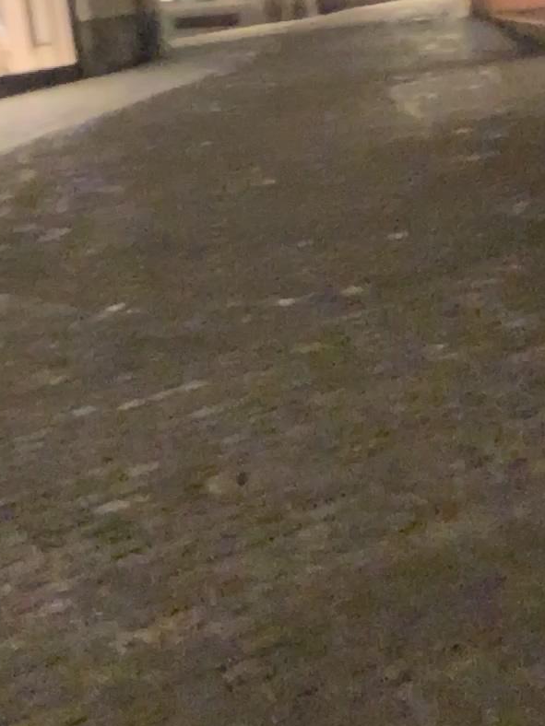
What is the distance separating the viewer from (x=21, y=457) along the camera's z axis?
173 inches

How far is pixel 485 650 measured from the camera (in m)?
2.76

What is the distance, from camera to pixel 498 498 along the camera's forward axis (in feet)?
11.2

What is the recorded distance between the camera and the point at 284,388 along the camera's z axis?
4.51 meters

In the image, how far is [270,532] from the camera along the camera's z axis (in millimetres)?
3487
